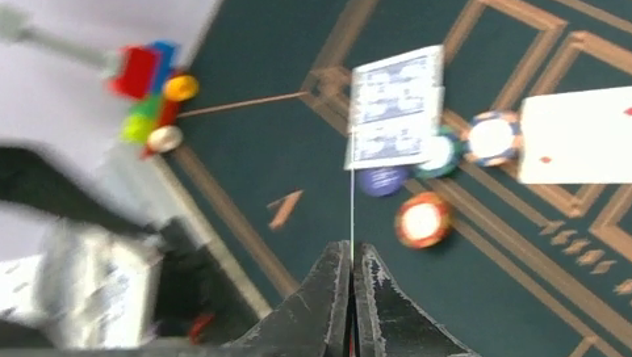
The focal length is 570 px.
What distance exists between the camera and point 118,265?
0.266 meters

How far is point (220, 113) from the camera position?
2.172 ft

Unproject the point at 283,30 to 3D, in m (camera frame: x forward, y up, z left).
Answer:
(0.612, 0.157, 0.034)

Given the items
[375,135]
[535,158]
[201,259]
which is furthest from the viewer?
[201,259]

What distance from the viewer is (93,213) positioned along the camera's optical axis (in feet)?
0.943

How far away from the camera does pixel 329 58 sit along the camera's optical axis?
55.5cm

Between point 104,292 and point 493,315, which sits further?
point 493,315

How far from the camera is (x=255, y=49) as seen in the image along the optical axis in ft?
2.093

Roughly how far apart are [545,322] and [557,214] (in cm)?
7.3

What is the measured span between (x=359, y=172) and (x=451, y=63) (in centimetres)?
12.2

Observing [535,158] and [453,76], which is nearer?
[535,158]

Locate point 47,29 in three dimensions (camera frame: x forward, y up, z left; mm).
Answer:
(676, 171, 306)

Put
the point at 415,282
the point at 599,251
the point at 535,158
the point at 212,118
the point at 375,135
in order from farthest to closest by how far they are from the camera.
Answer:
the point at 212,118, the point at 375,135, the point at 415,282, the point at 535,158, the point at 599,251

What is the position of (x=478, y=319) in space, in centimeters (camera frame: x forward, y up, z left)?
(40.5, -10.2, -11.8)

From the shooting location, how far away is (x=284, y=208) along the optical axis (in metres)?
0.564

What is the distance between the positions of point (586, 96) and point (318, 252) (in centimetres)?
26.4

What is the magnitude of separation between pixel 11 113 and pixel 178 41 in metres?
0.216

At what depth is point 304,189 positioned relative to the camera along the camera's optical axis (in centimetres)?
54.9

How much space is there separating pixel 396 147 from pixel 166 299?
0.281m

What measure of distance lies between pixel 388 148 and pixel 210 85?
290 mm

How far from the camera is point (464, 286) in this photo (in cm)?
41.7

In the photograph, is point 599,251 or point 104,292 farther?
point 599,251

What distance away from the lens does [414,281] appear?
448 millimetres
